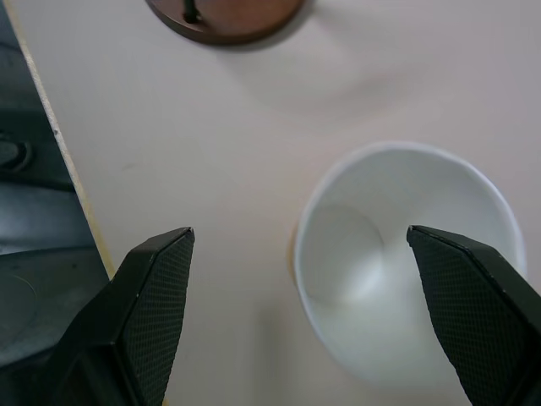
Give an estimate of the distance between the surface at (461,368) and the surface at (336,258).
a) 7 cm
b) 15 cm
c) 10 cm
c
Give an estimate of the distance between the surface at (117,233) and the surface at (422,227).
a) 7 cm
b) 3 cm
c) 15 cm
c
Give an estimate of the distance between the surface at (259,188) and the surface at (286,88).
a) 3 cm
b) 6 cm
b
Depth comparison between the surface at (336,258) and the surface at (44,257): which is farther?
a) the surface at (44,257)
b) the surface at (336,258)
a
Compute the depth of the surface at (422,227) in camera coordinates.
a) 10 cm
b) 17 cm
a
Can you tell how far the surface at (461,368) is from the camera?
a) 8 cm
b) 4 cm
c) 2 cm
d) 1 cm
a
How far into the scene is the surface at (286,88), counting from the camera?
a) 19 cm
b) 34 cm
a
